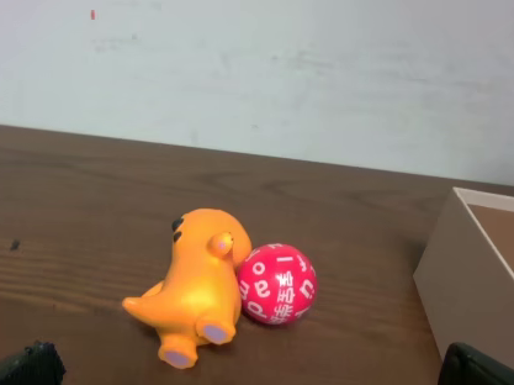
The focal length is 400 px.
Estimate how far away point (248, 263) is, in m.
0.31
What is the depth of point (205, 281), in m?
0.27
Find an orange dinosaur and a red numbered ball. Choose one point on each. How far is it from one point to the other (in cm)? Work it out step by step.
Orange dinosaur: pixel (189, 306), depth ≈ 25.4 cm
Red numbered ball: pixel (277, 277), depth ≈ 29.2 cm
Difference in the image plane ≈ 6.1 cm
Depth difference = 29.2 - 25.4 = 3.8 cm
Total distance = √(difference in the image plane² + depth difference²) = √(6.1² + 3.8²) = 7.2 cm
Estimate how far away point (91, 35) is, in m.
0.53
